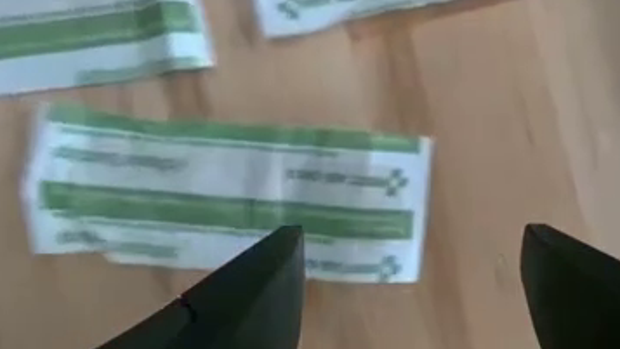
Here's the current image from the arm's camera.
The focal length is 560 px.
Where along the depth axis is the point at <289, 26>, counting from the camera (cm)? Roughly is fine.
About 13 centimeters.
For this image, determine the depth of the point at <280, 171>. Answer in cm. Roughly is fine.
Its depth is about 13 centimeters.
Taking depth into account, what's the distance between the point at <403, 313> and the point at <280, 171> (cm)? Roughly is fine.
Around 4 centimeters, point to point.
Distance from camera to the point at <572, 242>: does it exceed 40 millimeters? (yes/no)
yes
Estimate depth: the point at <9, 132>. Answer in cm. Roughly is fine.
Estimated at 13 centimeters.
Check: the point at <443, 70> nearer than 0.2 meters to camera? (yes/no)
yes
